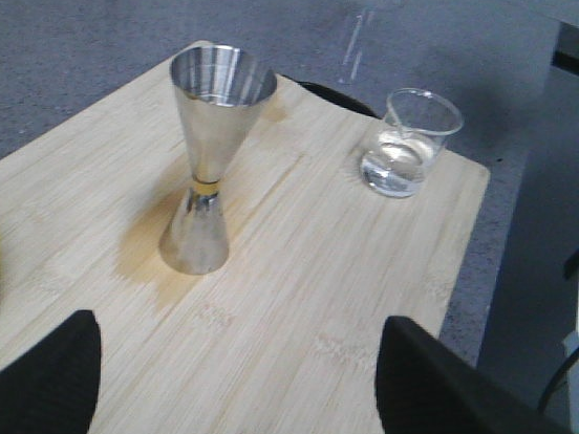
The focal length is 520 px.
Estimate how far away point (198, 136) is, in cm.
22.7
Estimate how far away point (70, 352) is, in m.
0.09
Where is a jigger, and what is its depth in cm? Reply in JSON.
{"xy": [207, 160], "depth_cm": 24.1}
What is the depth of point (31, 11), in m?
0.49
